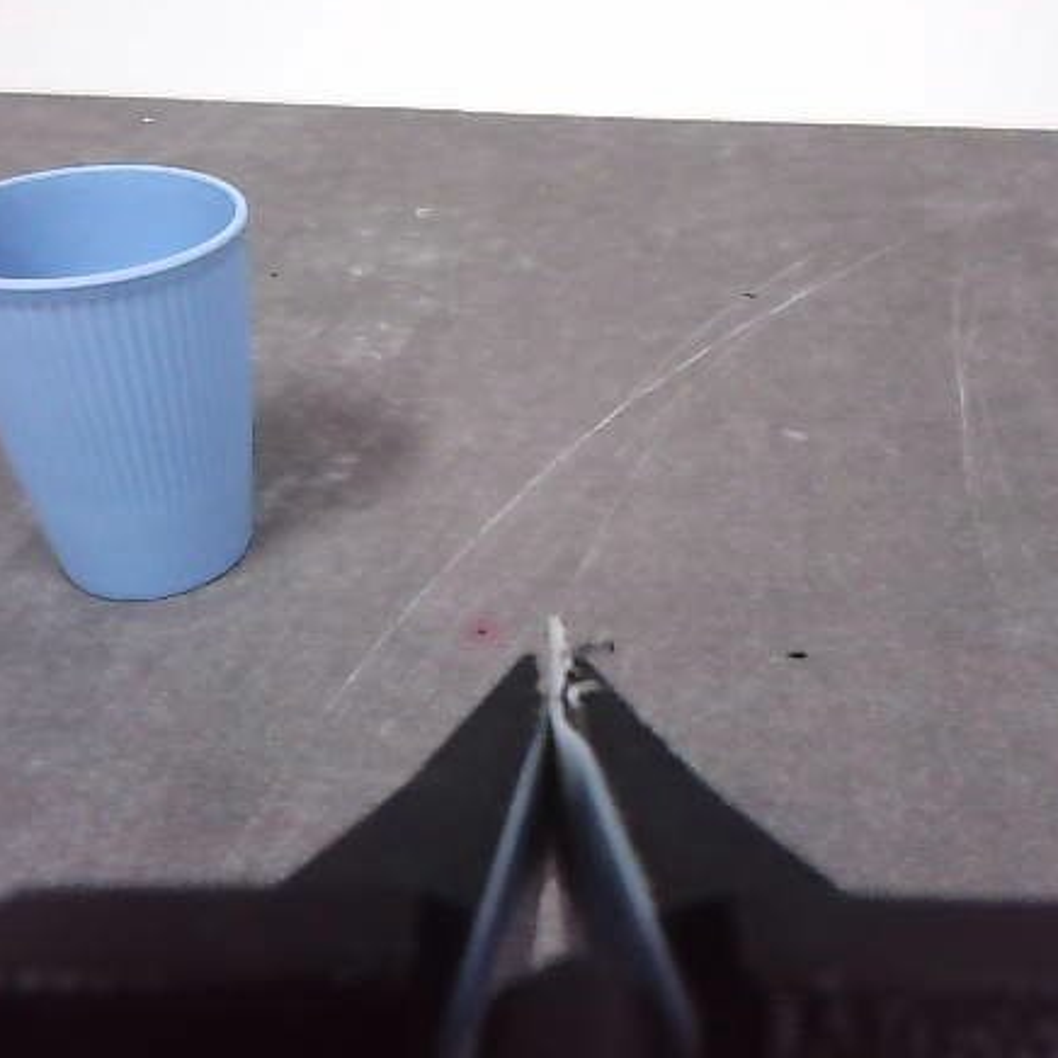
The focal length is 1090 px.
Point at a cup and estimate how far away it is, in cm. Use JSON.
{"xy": [112, 374], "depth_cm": 27.0}
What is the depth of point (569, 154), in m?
0.669
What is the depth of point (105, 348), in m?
0.265
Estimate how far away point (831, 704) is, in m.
0.291
